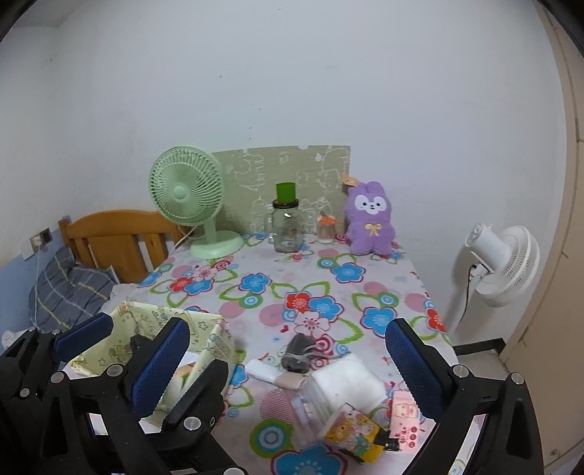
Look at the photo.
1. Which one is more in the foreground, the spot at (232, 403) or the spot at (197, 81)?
spot at (232, 403)
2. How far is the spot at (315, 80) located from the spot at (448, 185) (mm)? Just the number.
535
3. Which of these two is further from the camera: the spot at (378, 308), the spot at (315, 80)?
spot at (315, 80)
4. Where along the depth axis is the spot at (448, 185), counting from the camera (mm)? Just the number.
649
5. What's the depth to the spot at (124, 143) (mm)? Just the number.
711
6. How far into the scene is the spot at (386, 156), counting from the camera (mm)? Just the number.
650
